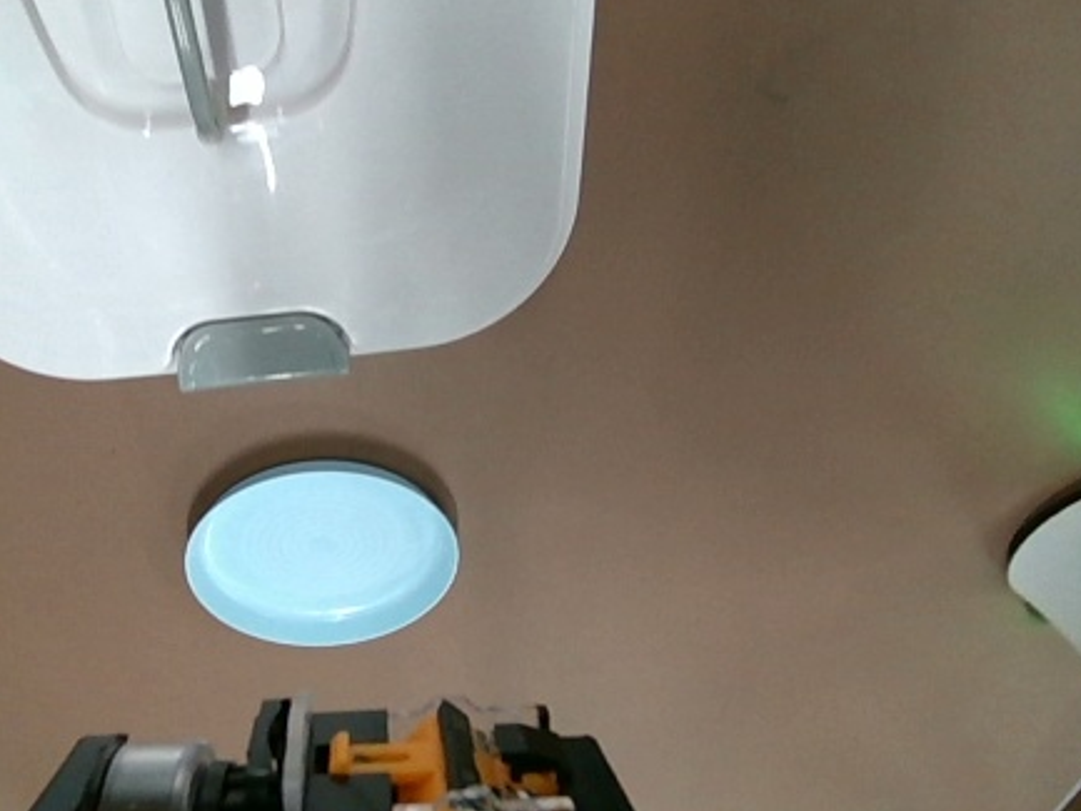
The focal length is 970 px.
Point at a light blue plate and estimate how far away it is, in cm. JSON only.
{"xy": [328, 552], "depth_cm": 66.9}
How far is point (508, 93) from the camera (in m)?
0.31
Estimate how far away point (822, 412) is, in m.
0.63
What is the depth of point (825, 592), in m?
0.76
